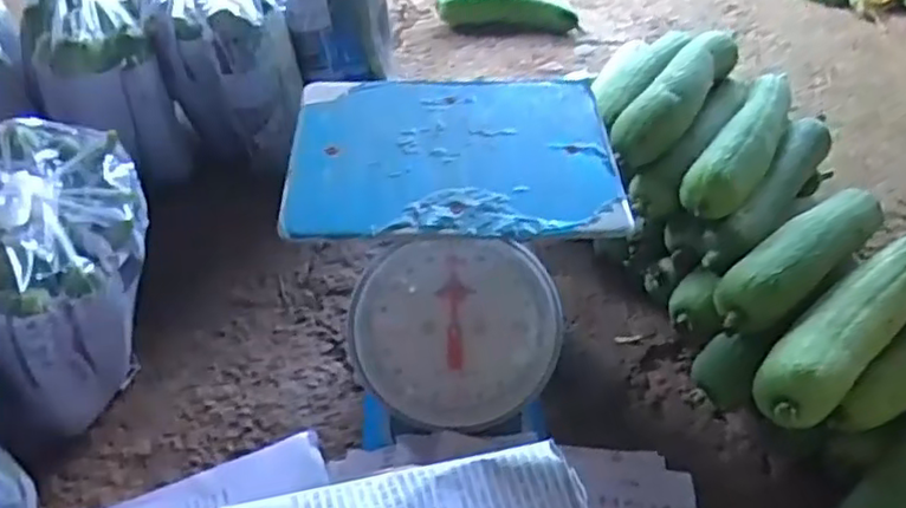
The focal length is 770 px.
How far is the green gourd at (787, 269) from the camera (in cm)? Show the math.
Endpoints: (723, 325), (876, 197)
Actual size: about 20.8 cm
Apparent size = sqrt((876 - 723)^2 + (325 - 197)^2) = 199 px
Depth = focal length * actual size / apparent size = 770 * 20.8 / 199 = 80.5 cm
